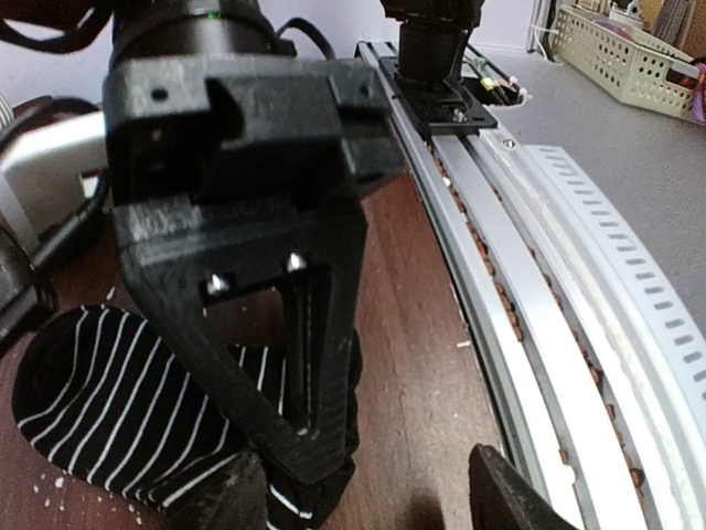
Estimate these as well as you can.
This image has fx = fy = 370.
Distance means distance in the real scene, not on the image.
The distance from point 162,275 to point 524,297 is 0.16 metres.
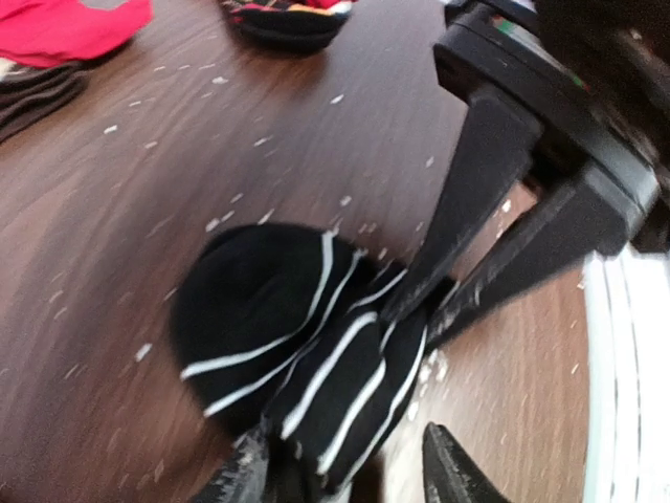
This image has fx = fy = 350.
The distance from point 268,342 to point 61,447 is 0.08 metres.
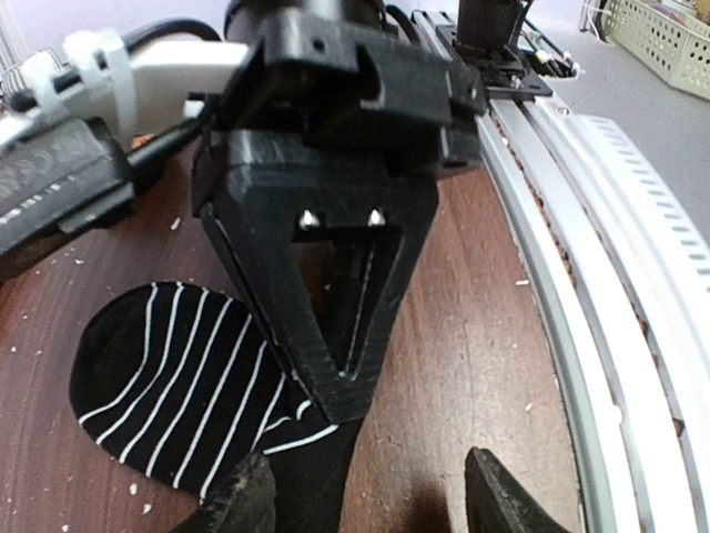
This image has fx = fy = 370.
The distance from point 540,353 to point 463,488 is 0.06 metres.
